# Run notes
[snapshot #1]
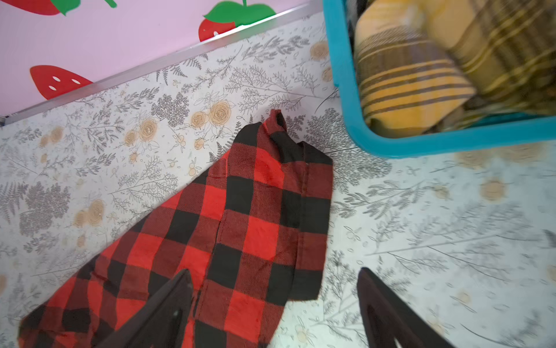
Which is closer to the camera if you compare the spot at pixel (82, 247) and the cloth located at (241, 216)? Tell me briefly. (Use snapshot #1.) That's the cloth located at (241, 216).
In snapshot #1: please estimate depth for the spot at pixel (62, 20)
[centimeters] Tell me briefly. Approximately 31.5 cm.
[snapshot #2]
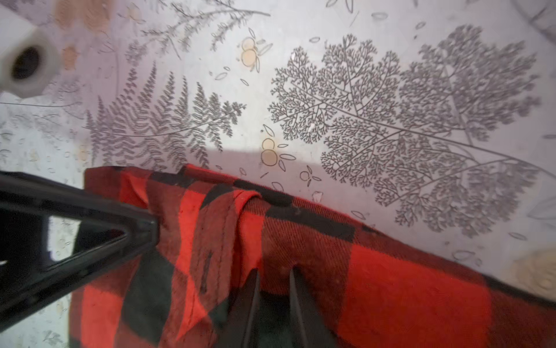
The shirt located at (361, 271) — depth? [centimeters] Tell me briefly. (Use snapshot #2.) It's roughly 8.2 cm from the lens.
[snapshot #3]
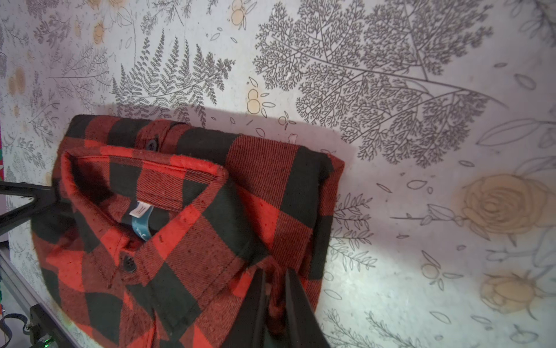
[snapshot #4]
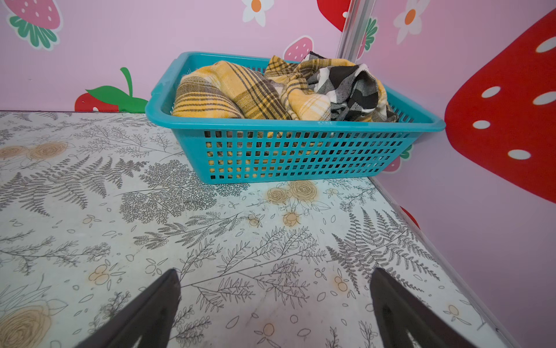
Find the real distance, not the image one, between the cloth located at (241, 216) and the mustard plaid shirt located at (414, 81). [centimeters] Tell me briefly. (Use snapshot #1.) Roughly 21.4 cm in a straight line.
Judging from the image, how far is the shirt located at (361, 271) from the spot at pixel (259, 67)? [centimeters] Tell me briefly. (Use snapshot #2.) Somewhere around 11.6 cm.
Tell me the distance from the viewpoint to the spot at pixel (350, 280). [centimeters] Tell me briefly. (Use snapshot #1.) Close to 22.8 cm.
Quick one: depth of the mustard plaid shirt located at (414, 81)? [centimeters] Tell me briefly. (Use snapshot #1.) Close to 14.7 cm.
